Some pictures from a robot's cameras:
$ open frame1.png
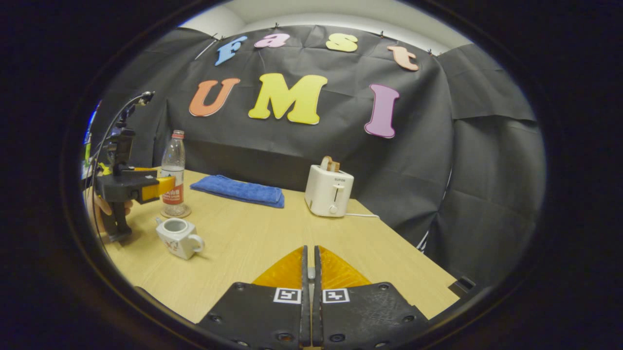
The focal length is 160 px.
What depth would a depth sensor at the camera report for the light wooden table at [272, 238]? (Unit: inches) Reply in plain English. It's 13.6 in away.
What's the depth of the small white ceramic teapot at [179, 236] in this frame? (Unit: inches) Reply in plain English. Estimated at 6.6 in.
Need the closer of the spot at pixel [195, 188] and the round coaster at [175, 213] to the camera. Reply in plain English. The round coaster at [175, 213], by the look of it.
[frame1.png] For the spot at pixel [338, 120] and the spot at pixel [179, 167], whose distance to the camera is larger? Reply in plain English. Probably the spot at pixel [338, 120].
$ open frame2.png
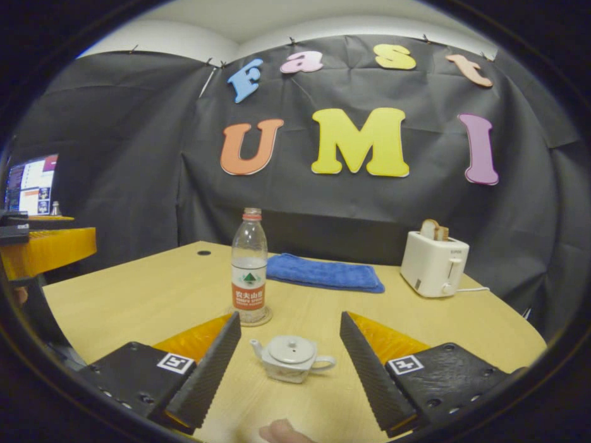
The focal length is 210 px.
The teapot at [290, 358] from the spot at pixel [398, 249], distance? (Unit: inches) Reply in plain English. Around 25.1 in, point to point.
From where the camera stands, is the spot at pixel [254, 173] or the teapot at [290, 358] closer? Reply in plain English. Going with the teapot at [290, 358].
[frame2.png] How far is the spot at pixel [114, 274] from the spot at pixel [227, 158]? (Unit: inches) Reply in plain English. Roughly 29.6 in in a straight line.
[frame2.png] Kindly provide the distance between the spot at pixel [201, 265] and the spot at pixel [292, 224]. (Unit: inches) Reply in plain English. About 15.3 in apart.
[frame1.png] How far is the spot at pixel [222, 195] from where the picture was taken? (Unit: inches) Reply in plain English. Roughly 20.6 in.
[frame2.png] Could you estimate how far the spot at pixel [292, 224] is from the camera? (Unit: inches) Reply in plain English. 32.6 in, roughly.
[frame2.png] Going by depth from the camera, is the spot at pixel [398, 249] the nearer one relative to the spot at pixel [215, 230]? Yes.
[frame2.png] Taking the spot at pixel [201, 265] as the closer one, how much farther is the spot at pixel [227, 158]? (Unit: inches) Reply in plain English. 12.2 in.
